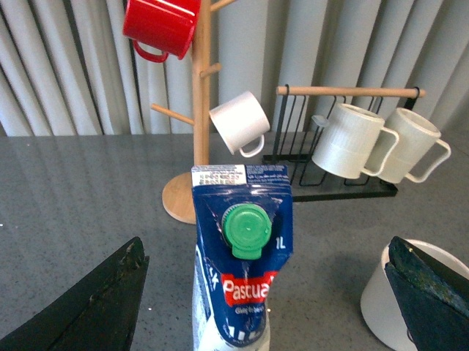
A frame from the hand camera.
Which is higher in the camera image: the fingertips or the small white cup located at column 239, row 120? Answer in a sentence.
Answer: In the camera image, the small white cup located at column 239, row 120 appears higher than the fingertips.
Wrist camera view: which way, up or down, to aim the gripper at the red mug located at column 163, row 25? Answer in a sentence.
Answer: For the jaws to point directly at the red mug located at column 163, row 25, the camera frame direction is up.
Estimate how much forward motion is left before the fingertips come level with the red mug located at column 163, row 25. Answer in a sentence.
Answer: The fingertips would draw even with the red mug located at column 163, row 25 after a forward move of 25.9cm.
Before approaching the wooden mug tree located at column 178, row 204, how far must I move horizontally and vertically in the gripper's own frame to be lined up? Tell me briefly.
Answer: Move 9.6cm left and 19.3cm down.
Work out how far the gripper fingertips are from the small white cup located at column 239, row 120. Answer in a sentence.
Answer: The straight-line distance between the gripper tips and the small white cup located at column 239, row 120 is 31.4cm.
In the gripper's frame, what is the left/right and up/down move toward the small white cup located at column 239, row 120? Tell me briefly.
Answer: The gripper should go 0.1cm left and 5.9cm down.
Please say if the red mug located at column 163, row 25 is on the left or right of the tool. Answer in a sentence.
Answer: The red mug located at column 163, row 25 is positioned to the gripper's left.
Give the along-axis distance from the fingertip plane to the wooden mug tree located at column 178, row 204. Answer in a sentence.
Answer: The forward distance from the fingertips along the approach axis to the wooden mug tree located at column 178, row 204 is 30.0cm.
